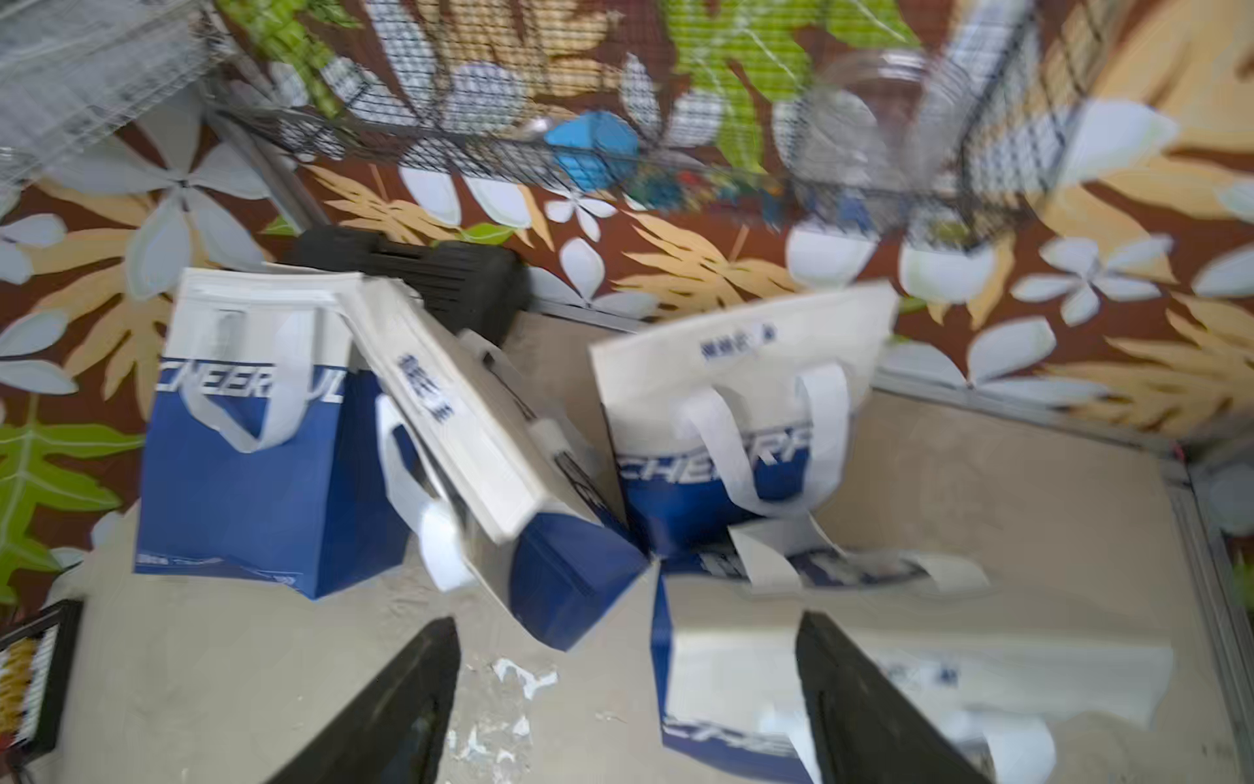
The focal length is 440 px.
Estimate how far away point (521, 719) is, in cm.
39.2
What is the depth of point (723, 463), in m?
0.302
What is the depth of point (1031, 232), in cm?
38.0
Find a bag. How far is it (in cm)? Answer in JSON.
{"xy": [751, 379], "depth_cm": 29.2}
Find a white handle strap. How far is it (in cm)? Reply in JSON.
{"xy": [294, 338], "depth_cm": 38.2}
